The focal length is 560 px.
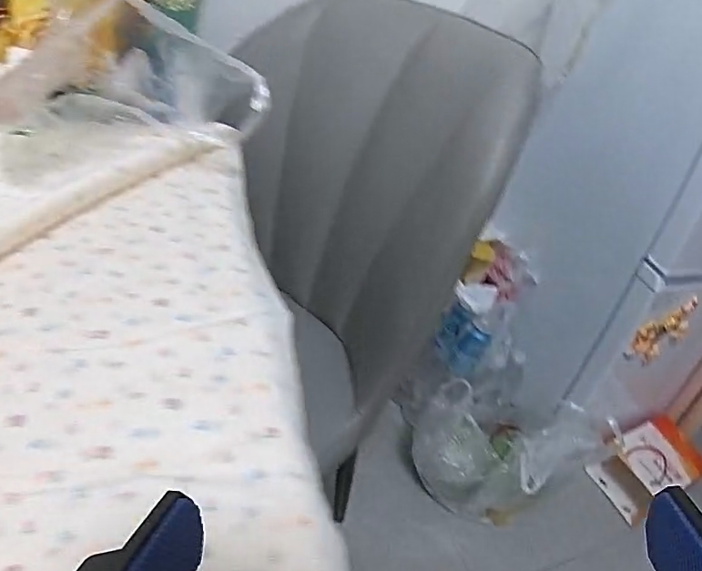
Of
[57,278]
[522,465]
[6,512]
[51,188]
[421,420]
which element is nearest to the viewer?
[6,512]

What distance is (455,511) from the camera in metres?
1.08

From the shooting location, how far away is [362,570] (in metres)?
0.95

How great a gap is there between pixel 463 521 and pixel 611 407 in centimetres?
41.2

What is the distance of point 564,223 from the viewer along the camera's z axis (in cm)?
109.0

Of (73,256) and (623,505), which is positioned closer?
(73,256)

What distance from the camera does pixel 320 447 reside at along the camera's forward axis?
0.64m

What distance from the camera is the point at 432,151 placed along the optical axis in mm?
656

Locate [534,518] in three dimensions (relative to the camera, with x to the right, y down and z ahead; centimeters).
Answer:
(39.2, 50.6, 109.8)

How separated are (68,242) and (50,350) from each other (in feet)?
0.37

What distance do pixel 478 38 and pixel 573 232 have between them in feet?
1.81

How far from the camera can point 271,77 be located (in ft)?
2.51

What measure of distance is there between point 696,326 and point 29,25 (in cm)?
134.6

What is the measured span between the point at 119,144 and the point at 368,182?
0.35 metres

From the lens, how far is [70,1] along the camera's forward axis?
356mm

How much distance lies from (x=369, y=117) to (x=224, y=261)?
16.34 inches

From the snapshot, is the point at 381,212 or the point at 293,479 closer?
the point at 293,479

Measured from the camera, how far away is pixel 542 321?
117.3cm

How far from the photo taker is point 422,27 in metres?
0.70

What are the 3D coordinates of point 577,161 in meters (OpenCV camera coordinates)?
(0.444, -0.255, 1.036)

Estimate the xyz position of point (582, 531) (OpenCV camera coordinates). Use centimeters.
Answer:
(50.9, 54.6, 108.6)

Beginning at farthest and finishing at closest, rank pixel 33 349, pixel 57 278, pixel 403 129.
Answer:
pixel 403 129, pixel 57 278, pixel 33 349

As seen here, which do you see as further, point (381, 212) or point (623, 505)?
point (623, 505)
